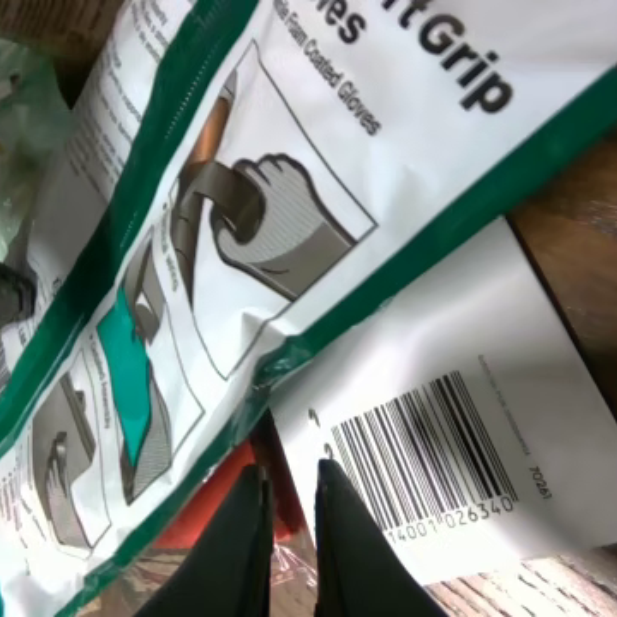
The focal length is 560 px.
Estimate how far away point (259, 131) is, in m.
0.12
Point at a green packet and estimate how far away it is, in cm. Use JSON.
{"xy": [357, 120], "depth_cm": 10.2}
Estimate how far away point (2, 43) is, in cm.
23.8
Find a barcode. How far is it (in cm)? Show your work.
Position in the image: (417, 455)
Edge pixels: (392, 399), (443, 511)
Apparent span = √((443 - 392)² + (511 - 399)²) = 123 px
Actual span ≈ 2.4 cm
Depth = focal length × actual span / apparent span = 560 × 2.4 / 123 = 10.9 cm
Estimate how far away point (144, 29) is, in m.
0.15
